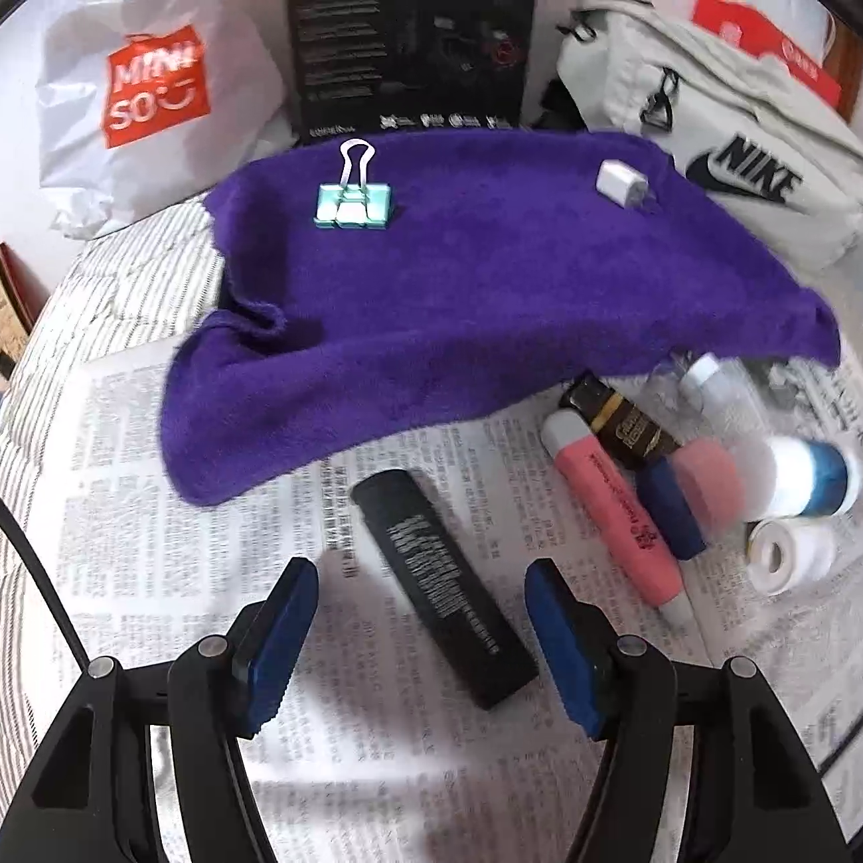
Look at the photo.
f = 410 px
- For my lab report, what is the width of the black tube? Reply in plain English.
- About 2.1 cm, judging by the image.
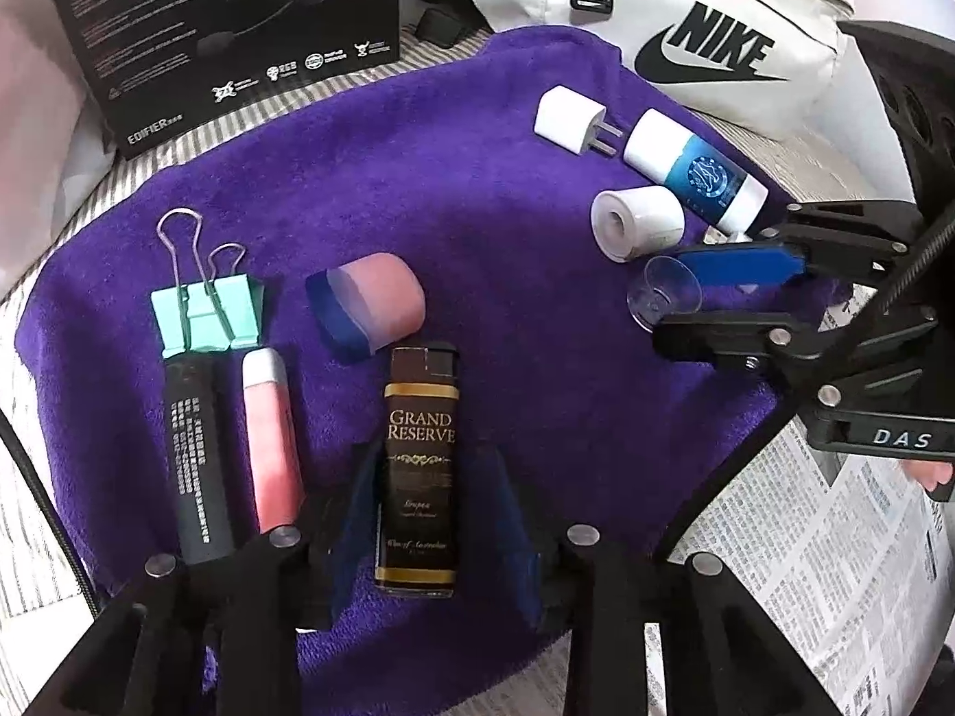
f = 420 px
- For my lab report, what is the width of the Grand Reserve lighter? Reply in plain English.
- About 2.1 cm, judging by the image.
